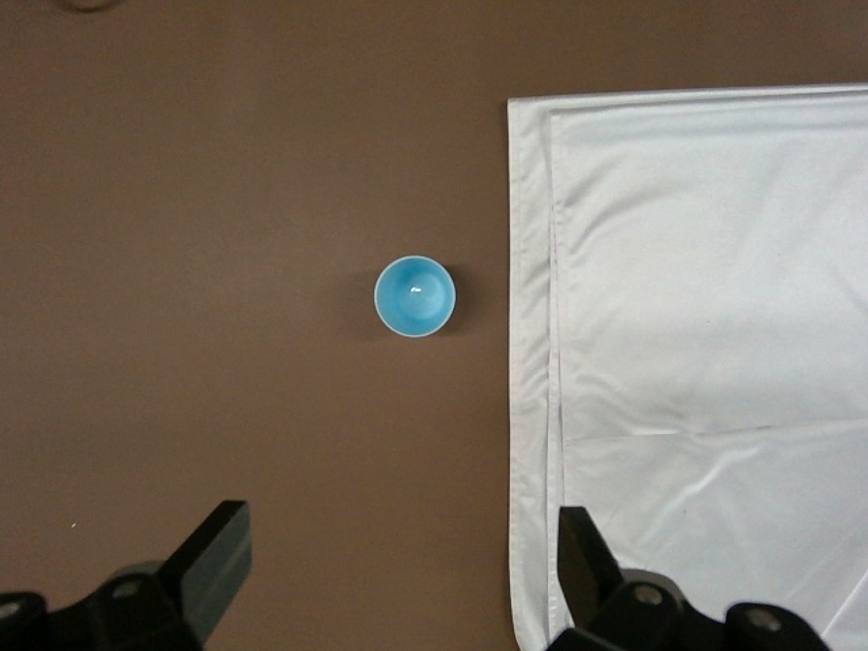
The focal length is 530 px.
hand lined up w/ the blue cup at 414,299 to within 3 cm? True or false?
Answer:
False.
The blue cup at 414,299 — how far ahead of the fingertips along the approach axis, in centimetres?
Answer:
~41.8 cm.
